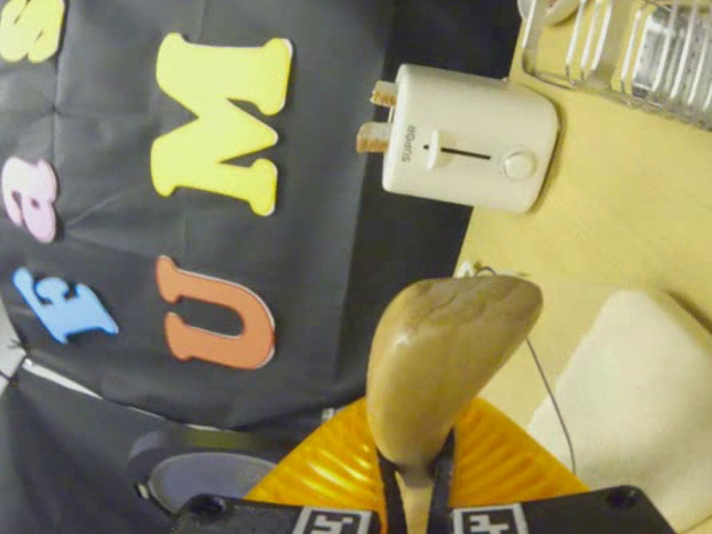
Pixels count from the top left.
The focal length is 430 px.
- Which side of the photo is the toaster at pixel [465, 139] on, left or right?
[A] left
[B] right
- B
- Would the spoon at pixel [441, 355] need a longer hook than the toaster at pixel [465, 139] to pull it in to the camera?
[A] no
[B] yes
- A
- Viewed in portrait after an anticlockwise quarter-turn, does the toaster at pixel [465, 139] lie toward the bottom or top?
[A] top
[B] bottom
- A
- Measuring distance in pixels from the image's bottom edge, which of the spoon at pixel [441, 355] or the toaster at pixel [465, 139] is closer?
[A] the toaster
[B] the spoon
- B
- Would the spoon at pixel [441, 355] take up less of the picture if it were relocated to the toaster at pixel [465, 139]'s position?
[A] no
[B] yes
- B
